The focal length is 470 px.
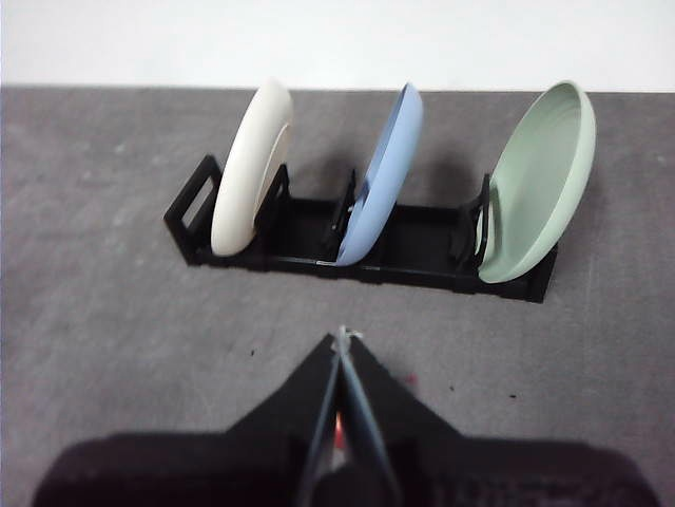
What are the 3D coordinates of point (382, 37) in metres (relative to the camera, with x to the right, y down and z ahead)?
(0.056, -0.331, 0.737)

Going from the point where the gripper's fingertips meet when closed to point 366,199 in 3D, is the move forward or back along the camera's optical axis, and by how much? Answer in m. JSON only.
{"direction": "forward", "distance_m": 0.280}

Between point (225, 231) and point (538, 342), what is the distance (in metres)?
0.317

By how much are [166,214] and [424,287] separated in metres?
0.293

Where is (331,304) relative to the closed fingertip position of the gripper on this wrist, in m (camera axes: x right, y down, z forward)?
(-0.015, 0.031, 0.375)

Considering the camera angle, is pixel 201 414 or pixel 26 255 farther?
pixel 26 255

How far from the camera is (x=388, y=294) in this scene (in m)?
0.511

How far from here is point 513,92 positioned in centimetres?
74.9

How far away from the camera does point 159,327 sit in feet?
1.666

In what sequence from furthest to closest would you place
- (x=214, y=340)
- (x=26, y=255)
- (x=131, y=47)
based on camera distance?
(x=131, y=47), (x=26, y=255), (x=214, y=340)

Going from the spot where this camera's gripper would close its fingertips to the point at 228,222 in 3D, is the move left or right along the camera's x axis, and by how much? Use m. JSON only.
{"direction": "left", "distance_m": 0.110}

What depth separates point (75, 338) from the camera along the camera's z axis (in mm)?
509

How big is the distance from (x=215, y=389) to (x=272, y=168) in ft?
0.739

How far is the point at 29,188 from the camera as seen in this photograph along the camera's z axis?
0.702 metres

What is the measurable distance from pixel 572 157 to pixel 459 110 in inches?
15.16

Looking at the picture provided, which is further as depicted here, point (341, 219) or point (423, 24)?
point (423, 24)

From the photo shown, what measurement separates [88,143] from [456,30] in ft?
1.973

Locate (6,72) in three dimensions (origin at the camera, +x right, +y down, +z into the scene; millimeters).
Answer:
(-668, -354, 934)

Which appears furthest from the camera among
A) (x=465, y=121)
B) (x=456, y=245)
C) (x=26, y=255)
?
(x=465, y=121)

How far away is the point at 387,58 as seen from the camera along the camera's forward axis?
760mm

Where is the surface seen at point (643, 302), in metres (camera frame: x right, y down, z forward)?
(0.295, 0.050, 0.474)

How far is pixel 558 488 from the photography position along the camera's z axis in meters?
0.054

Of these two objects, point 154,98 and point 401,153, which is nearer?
point 401,153

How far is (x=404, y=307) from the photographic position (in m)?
0.498

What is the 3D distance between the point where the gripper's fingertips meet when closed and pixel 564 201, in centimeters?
29.6

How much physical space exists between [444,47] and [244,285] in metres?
0.480

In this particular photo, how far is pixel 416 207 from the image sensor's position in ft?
1.871
